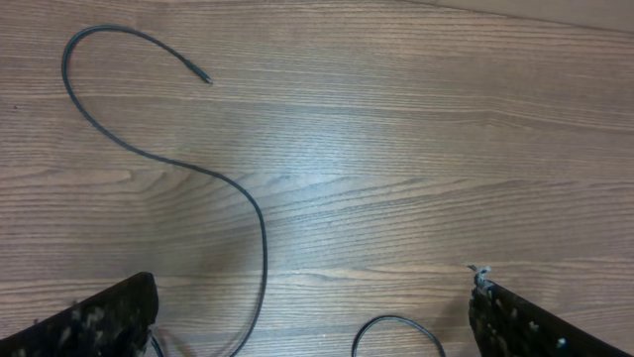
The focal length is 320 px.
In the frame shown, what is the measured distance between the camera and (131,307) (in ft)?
0.270

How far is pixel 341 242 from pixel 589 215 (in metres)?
0.411

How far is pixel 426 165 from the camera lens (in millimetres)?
454

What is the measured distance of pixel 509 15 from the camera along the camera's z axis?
0.496 m

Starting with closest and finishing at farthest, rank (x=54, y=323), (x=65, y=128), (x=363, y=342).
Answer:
1. (x=54, y=323)
2. (x=65, y=128)
3. (x=363, y=342)

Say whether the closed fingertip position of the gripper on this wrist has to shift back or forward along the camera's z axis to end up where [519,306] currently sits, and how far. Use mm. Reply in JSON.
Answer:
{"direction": "back", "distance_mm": 21}

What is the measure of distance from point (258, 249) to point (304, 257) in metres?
0.060

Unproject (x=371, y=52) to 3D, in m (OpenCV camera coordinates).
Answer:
(0.075, -0.177, 0.448)

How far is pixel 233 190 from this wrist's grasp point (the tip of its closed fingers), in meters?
0.321

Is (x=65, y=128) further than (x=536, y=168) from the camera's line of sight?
No

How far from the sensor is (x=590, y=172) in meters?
0.511

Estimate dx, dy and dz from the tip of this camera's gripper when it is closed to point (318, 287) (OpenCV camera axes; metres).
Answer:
(0.001, 0.104, 0.317)

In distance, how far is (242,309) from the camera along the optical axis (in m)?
0.392

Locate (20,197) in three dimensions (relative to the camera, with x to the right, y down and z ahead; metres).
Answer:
(-0.329, 0.021, 0.352)

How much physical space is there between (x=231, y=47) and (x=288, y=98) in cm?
9.7

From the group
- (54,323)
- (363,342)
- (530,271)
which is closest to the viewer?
(54,323)

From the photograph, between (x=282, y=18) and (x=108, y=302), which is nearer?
(x=108, y=302)

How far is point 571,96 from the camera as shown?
0.513 metres

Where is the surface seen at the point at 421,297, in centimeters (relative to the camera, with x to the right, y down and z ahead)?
(14.1, 16.3, 44.0)

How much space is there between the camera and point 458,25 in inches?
18.84

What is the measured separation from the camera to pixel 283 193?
411 millimetres

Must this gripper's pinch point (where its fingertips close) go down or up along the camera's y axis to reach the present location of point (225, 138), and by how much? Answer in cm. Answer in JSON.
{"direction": "up", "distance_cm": 8.4}

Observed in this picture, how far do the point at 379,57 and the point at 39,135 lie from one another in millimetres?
429

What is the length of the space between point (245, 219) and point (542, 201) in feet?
1.455

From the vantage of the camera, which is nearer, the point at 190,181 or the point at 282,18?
the point at 190,181

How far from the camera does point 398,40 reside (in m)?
0.457

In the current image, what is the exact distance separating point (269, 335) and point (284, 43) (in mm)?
374
